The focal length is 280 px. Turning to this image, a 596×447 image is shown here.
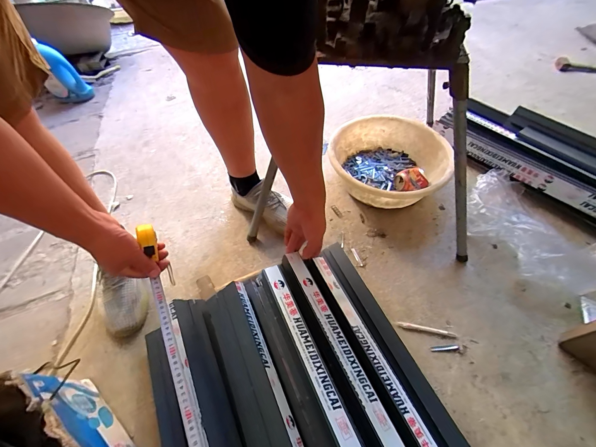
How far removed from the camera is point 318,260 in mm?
684

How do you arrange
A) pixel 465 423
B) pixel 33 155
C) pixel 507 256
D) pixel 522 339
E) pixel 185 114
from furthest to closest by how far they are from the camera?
1. pixel 185 114
2. pixel 507 256
3. pixel 522 339
4. pixel 465 423
5. pixel 33 155

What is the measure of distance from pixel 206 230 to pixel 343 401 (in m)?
0.610

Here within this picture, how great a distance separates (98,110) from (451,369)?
171.3cm

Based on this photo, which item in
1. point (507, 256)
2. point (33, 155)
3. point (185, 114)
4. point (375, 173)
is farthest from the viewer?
point (185, 114)

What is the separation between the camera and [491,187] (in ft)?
2.777

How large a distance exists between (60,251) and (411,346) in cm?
106.0

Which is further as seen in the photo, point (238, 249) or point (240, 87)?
point (238, 249)

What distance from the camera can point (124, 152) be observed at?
111.1cm

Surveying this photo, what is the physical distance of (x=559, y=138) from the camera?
0.908 meters

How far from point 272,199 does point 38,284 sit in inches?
28.24

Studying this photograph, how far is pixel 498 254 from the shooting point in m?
0.801

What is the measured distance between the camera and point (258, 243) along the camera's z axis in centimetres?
84.6

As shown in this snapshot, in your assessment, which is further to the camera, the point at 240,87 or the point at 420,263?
the point at 420,263

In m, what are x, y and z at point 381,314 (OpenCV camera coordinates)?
(0.196, 0.213, 0.655)

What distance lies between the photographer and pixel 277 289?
0.608 metres

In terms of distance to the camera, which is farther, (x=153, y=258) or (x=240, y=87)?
(x=240, y=87)

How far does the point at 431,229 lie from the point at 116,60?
191.9cm

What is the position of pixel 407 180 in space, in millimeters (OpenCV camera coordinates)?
(352, -137, 898)

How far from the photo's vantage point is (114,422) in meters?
0.573

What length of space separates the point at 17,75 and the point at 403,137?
0.993 m

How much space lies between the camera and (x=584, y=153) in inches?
34.04

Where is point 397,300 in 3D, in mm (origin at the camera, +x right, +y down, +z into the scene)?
(261, 203, 735)
